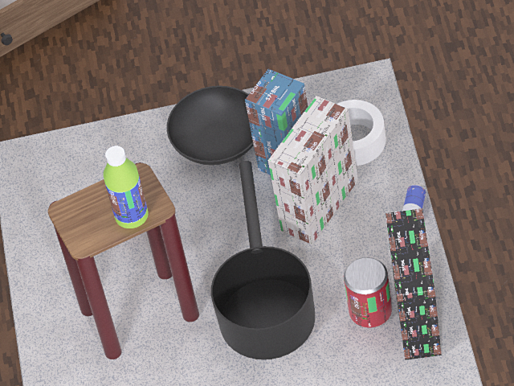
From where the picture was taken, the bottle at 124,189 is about 12 feet away.
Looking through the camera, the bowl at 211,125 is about 14 feet away.
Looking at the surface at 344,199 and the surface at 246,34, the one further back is the surface at 246,34.
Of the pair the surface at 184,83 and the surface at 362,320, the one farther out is the surface at 184,83.
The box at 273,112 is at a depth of 13 feet.
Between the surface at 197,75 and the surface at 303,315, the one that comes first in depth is the surface at 303,315.
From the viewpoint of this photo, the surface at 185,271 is 13 feet away.
